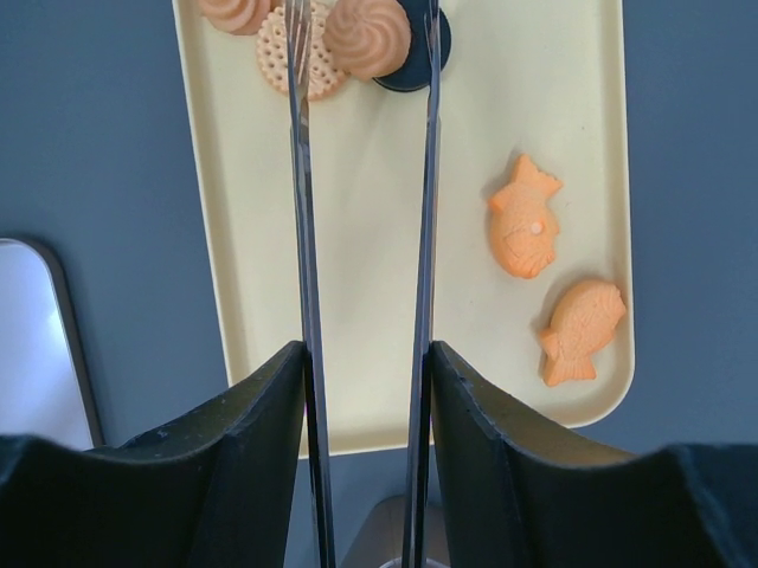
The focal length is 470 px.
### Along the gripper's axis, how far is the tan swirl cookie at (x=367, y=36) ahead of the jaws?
Around 15 centimeters.

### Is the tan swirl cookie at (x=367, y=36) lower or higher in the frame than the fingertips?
Higher.

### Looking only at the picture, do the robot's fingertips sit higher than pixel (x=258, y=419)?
Yes.

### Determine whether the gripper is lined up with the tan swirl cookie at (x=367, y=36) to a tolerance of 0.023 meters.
No.

